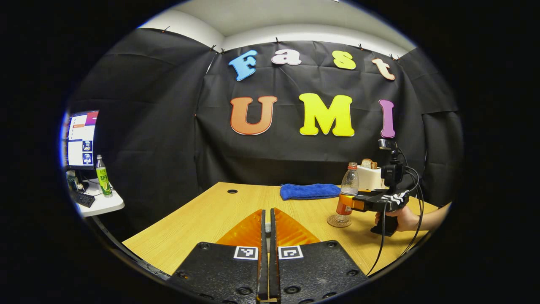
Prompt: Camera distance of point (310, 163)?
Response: 77.3 centimeters, roughly.

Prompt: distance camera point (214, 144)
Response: Close to 86.7 centimeters.

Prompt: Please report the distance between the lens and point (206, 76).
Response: Roughly 88.7 centimeters from the viewpoint.

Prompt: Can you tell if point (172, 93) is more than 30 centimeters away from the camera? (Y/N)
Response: Y.

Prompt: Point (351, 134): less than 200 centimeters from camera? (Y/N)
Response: Y.

